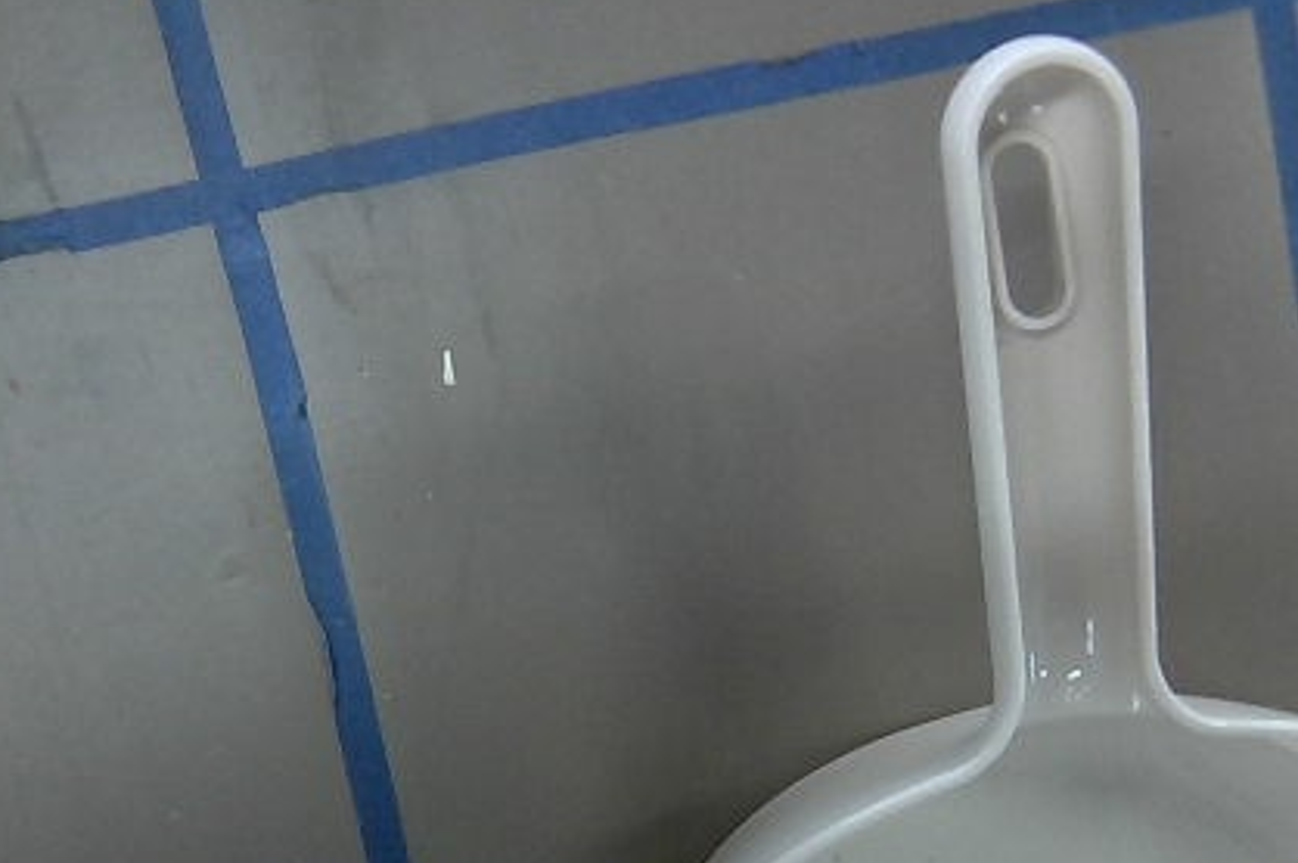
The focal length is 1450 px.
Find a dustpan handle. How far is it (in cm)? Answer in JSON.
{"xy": [1038, 119], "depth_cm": 32.6}
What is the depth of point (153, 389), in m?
0.328
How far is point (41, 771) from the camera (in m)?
0.338
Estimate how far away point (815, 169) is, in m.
0.327
